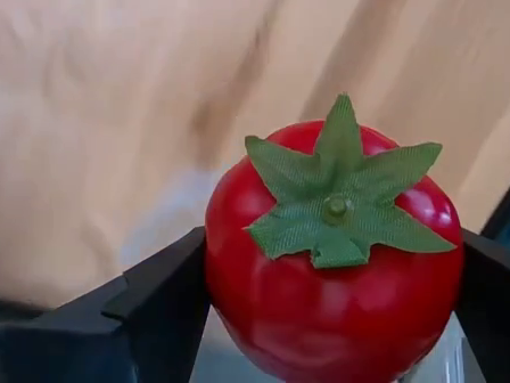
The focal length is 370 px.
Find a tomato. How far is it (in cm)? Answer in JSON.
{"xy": [327, 325], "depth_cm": 7.3}
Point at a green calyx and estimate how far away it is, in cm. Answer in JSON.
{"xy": [335, 216], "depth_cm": 7.4}
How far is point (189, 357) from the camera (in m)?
0.085
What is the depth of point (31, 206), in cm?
21.7
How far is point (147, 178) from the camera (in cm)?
22.7
